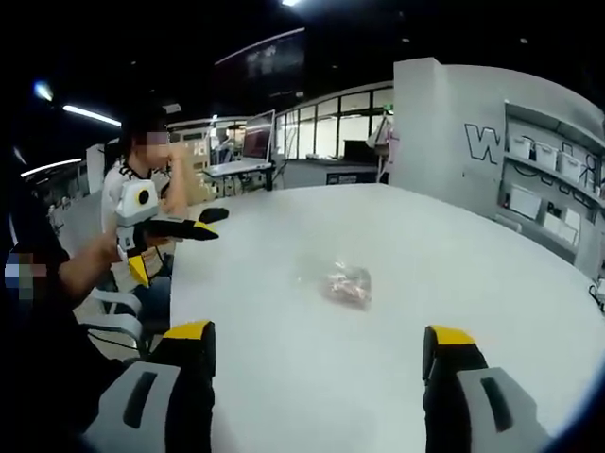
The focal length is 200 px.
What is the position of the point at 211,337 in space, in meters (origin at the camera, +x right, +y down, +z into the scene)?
(-0.055, 0.055, 0.087)

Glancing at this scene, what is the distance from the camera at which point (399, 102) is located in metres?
2.24

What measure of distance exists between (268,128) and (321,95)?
14.739ft

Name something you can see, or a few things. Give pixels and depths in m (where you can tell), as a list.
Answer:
- chair (115,323)
- person (142,160)
- monitor (255,142): 0.870 m

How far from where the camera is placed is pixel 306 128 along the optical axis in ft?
16.08

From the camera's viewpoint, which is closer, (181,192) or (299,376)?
(299,376)

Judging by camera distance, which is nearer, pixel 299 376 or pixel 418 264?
pixel 299 376

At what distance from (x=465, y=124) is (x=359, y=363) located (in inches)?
105.66

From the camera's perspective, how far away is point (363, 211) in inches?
26.34

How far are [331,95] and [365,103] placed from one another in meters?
1.06

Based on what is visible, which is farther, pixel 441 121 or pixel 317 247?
pixel 441 121

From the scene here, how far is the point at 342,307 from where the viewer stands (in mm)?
265

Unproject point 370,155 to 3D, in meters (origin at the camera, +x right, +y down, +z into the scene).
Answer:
(0.983, -1.407, 3.191)

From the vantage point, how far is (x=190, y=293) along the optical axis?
0.27 metres

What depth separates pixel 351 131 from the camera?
153.57 inches

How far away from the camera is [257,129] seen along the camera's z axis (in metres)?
0.85

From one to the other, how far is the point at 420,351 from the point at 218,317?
0.861ft

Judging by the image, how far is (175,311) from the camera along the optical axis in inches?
8.86
